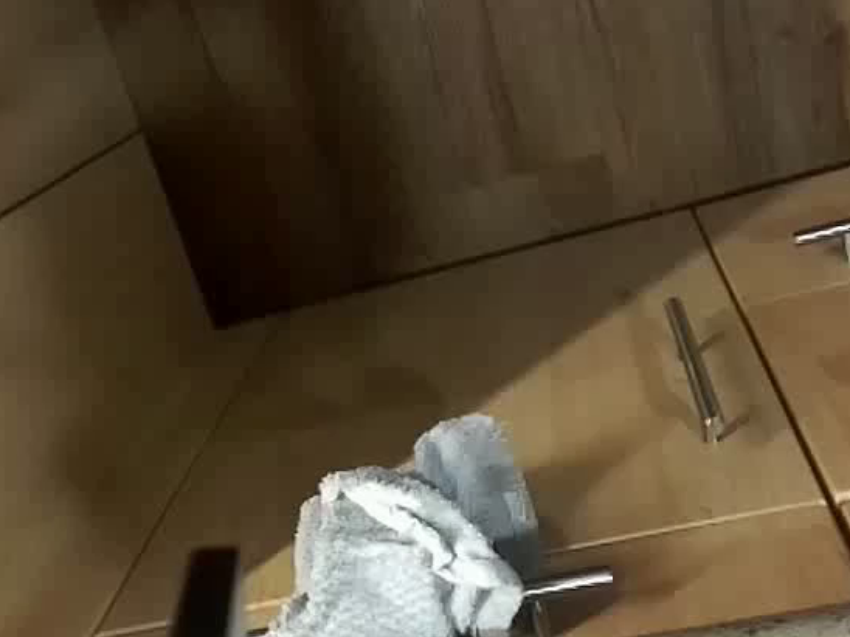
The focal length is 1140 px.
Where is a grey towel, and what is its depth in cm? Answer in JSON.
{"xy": [402, 566], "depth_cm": 53.2}
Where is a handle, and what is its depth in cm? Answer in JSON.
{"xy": [580, 583], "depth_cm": 51.3}
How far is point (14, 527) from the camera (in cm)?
76.3
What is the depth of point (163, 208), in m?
1.17
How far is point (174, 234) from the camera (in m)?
1.18
